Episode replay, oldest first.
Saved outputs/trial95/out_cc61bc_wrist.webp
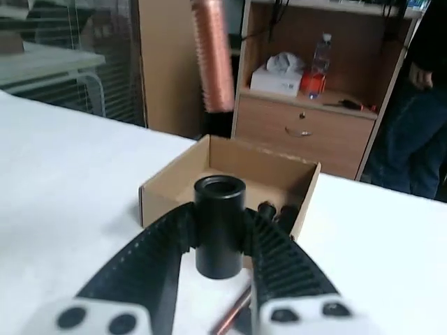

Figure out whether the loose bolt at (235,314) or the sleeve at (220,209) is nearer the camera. The sleeve.
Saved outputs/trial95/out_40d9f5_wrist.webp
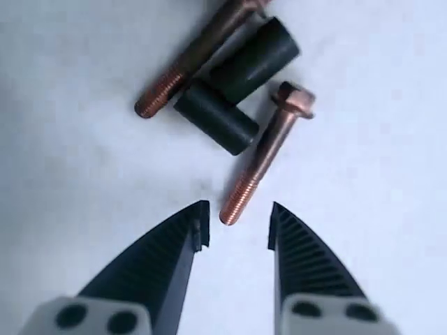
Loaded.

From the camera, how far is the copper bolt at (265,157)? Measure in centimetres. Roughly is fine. 15 cm.
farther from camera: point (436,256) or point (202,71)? Point (436,256).
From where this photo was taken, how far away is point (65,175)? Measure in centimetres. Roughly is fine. 16 cm.
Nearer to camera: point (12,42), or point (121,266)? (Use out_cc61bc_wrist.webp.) Point (121,266).
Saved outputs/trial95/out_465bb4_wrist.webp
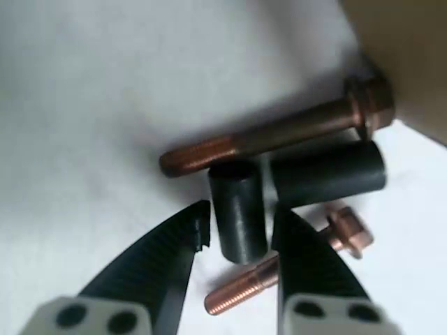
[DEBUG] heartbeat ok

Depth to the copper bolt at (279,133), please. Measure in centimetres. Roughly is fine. 10 cm.
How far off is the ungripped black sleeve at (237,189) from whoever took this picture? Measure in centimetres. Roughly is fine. 10 cm.
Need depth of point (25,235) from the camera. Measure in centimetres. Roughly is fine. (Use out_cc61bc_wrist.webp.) 30 cm.
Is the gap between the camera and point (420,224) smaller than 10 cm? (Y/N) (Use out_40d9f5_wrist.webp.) N.
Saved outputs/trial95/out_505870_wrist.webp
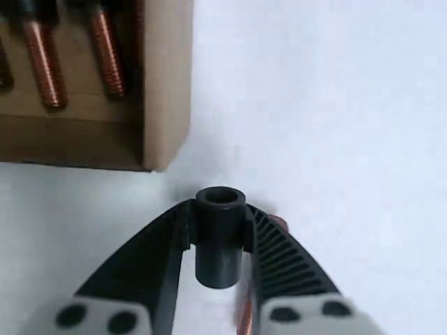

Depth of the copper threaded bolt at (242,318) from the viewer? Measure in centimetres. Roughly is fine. 17 cm.
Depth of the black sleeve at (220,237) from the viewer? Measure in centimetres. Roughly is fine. 12 cm.
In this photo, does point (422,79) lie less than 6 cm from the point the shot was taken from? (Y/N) N.
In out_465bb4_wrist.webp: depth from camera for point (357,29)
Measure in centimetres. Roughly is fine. 10 cm.
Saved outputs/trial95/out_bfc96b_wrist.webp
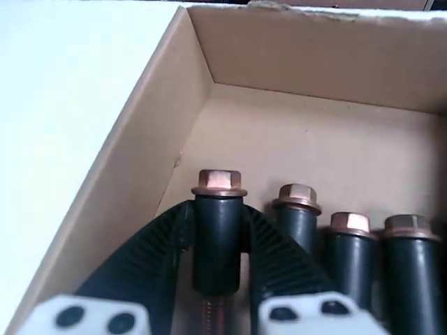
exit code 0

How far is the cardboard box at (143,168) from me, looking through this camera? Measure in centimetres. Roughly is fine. 14 cm.
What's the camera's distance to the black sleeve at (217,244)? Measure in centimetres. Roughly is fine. 12 cm.
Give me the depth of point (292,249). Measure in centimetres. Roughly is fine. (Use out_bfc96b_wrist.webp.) 10 cm.
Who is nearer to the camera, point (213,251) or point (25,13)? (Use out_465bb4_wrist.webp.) Point (25,13).
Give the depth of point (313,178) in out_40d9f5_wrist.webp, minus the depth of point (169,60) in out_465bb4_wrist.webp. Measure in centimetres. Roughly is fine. 6 cm.
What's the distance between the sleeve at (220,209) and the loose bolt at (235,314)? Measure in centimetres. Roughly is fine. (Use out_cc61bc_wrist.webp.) 15 cm.
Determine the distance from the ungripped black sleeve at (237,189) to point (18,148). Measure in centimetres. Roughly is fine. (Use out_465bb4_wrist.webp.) 8 cm.
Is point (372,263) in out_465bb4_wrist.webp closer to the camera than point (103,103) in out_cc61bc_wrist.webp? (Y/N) Y.
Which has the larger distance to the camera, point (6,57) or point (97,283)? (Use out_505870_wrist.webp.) Point (6,57).
